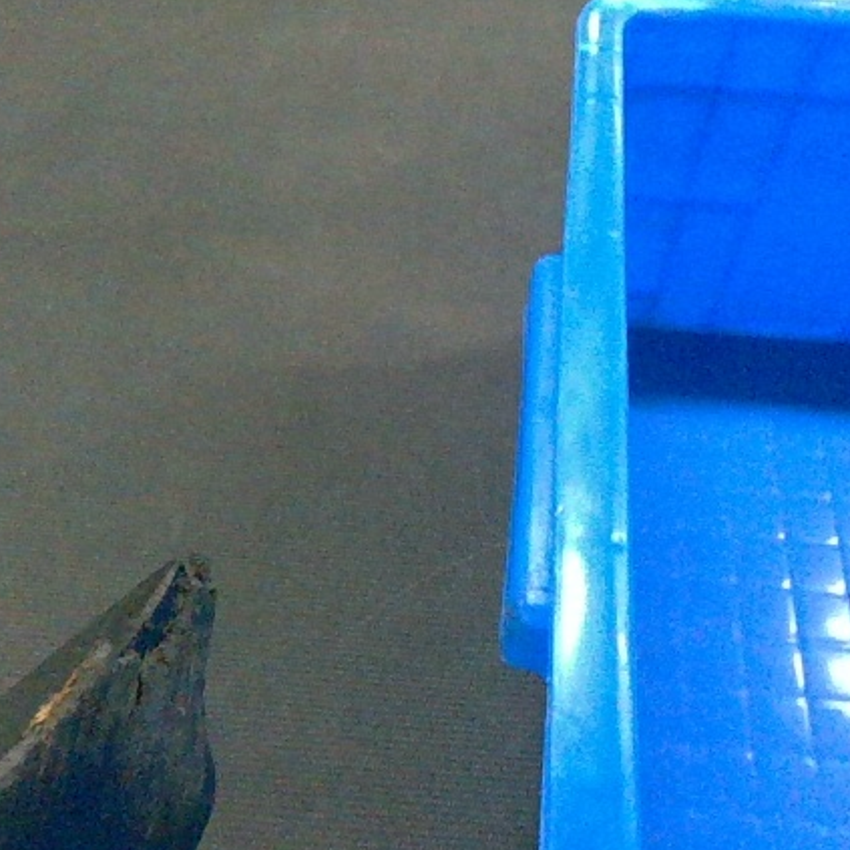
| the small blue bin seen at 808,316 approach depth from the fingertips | 26.9 centimeters |
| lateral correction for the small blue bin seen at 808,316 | right |
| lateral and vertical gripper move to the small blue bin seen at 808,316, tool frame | right by 14.9 centimeters, down by 8.3 centimeters |
